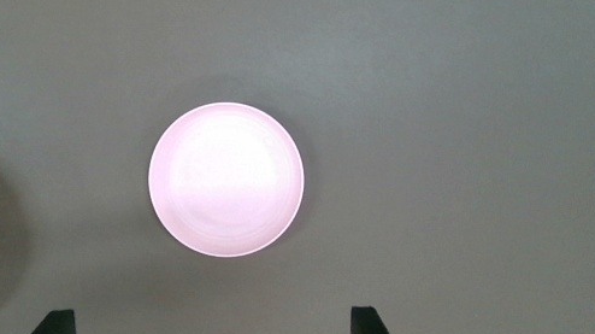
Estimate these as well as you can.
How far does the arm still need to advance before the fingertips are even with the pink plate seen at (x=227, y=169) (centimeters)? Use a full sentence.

Measured along the approach axis, the fingertips are short of the pink plate seen at (x=227, y=169) by 44.5 cm.

